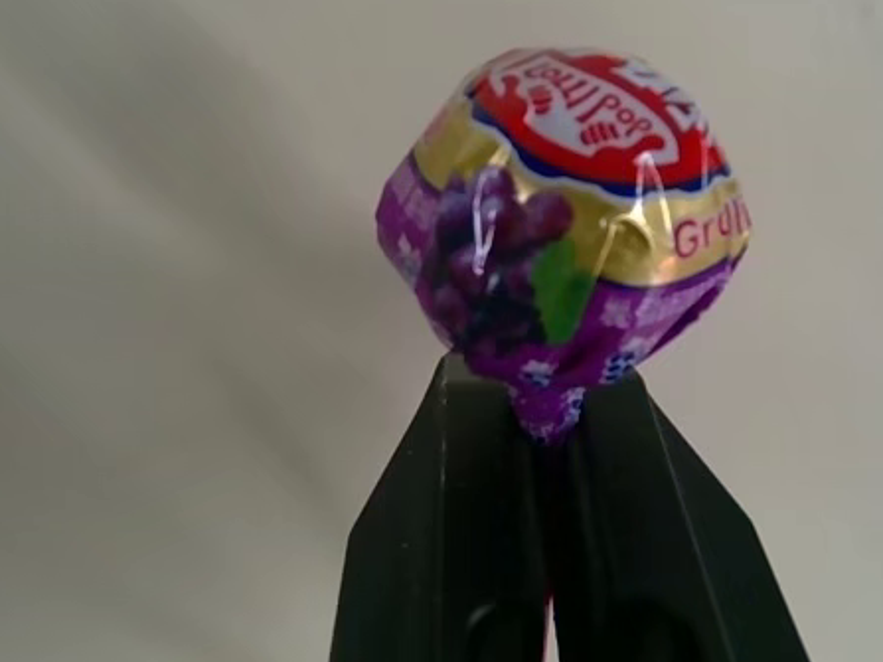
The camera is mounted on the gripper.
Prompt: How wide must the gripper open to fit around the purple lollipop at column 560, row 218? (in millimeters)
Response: 31

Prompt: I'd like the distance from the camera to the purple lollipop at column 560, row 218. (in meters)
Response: 0.062

